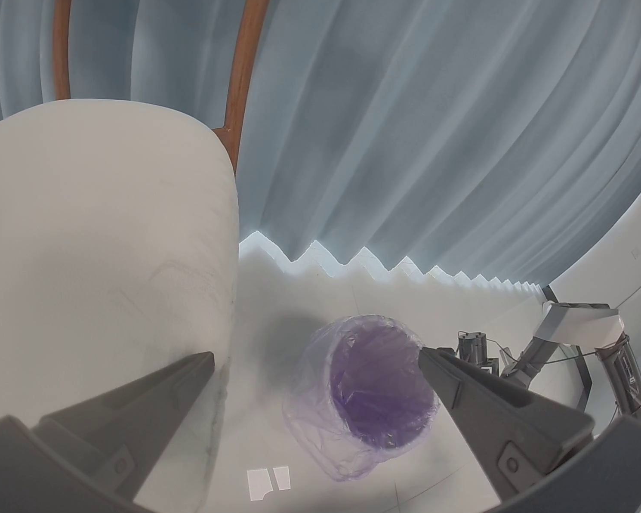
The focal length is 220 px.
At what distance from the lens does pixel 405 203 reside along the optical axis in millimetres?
680

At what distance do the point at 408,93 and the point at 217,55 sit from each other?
398 millimetres

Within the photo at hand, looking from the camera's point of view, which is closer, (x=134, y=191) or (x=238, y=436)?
(x=134, y=191)

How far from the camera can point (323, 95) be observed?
1.233 ft

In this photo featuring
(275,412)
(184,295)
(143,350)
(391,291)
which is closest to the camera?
(143,350)

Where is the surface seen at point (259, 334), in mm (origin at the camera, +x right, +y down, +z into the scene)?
(-152, 196, 530)

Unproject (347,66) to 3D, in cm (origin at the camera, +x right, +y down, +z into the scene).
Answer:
(5.2, -34.4, 32.1)

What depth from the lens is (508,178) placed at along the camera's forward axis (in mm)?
574

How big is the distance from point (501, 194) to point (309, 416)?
82.8cm

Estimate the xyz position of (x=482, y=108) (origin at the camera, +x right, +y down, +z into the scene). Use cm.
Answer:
(42.0, -37.0, 42.1)

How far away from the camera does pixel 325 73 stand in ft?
1.15

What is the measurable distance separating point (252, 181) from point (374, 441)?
1.807 ft

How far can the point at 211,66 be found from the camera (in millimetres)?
306

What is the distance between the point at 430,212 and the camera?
2.103 ft

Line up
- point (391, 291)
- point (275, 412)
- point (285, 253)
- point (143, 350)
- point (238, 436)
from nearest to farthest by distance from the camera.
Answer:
point (143, 350) → point (238, 436) → point (275, 412) → point (285, 253) → point (391, 291)

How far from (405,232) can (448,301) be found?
447 millimetres

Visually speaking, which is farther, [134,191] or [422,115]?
[422,115]

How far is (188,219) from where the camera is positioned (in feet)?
0.39

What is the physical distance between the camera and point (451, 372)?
67mm

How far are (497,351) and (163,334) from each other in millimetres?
1271

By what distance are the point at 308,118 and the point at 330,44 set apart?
0.16m

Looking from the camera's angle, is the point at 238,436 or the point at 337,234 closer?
the point at 238,436

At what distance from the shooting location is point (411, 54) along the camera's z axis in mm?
311
